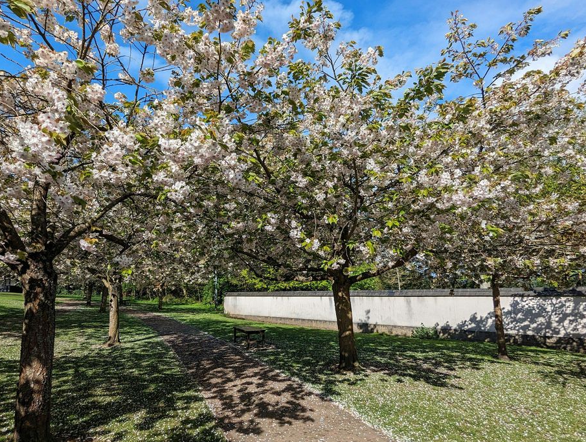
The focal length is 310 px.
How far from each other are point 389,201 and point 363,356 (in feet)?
27.2

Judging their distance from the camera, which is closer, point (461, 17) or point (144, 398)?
point (144, 398)

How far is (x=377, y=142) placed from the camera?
764cm

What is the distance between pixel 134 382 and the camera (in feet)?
29.9

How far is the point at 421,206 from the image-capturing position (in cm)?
732

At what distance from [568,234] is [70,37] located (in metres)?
12.3

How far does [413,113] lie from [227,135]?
568cm

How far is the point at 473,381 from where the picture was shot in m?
10.1

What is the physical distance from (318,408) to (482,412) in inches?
148

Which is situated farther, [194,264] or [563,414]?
[194,264]

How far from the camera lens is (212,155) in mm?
4941

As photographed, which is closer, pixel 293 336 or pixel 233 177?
pixel 233 177

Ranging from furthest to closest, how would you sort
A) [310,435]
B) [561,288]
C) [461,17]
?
[561,288]
[461,17]
[310,435]

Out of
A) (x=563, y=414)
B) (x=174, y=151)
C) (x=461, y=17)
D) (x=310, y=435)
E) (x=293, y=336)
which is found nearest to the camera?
(x=174, y=151)

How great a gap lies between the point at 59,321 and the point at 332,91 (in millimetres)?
26649

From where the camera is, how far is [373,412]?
7576mm

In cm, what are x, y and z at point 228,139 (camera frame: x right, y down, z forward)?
(-112, -138, 529)

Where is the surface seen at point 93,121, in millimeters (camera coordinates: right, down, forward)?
(-3366, -1667, 5013)

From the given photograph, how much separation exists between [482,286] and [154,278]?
18.3m

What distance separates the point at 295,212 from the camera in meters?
8.85

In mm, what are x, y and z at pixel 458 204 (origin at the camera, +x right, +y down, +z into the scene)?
(3165, -312, 6530)

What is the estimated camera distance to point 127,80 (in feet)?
18.3

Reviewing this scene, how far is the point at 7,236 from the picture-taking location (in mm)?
4788
